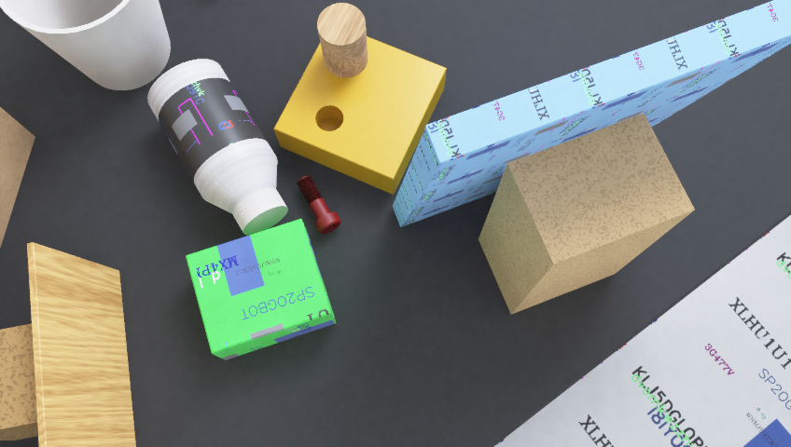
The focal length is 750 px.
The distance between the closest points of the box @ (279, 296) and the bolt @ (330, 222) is 6 millimeters.
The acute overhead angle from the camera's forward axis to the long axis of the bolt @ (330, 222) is 29°.
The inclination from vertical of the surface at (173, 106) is 61°.
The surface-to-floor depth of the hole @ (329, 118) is 18 millimeters.
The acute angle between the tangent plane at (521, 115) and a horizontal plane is 11°.
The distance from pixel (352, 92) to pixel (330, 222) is 82 millimeters.
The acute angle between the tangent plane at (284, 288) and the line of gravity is 90°.
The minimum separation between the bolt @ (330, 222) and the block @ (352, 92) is 13 millimeters.
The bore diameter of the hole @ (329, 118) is 17 millimeters.
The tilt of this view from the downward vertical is 17°.
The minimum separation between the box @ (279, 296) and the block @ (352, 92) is 46 millimeters.
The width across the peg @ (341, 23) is 28 millimeters.
